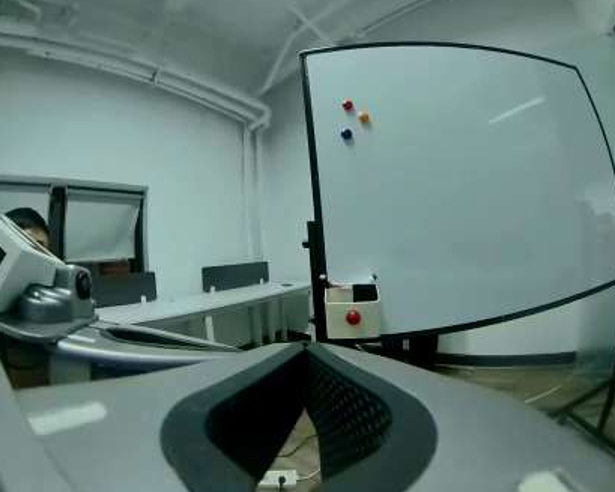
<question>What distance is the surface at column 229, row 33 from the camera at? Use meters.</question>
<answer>1.90</answer>
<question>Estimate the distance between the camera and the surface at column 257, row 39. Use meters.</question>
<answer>2.08</answer>
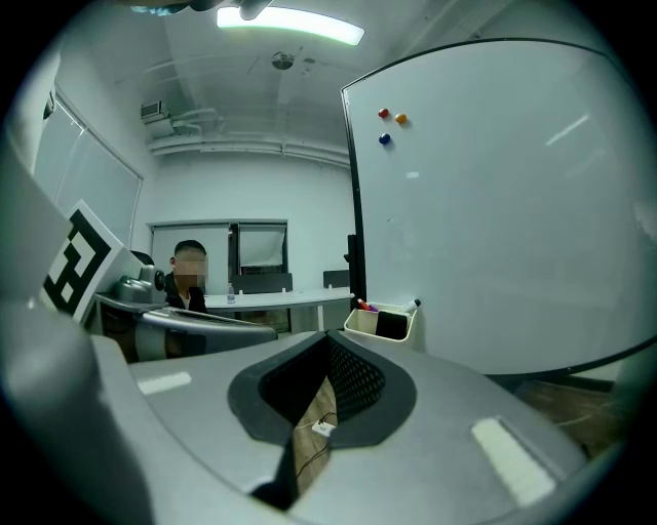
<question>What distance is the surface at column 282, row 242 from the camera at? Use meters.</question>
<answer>2.37</answer>
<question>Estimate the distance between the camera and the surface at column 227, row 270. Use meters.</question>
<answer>1.98</answer>
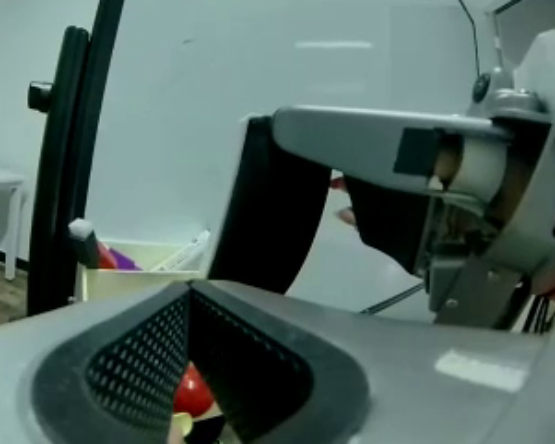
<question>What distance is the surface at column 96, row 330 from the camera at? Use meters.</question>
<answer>0.07</answer>
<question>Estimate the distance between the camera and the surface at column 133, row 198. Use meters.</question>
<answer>0.21</answer>
